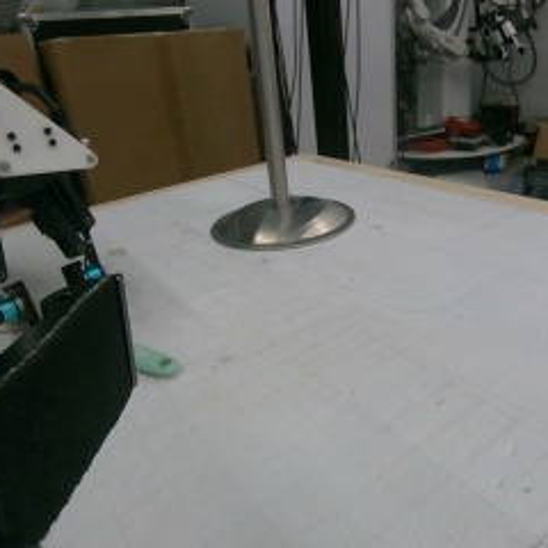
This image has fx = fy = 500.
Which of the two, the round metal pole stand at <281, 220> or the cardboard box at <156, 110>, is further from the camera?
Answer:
cardboard box
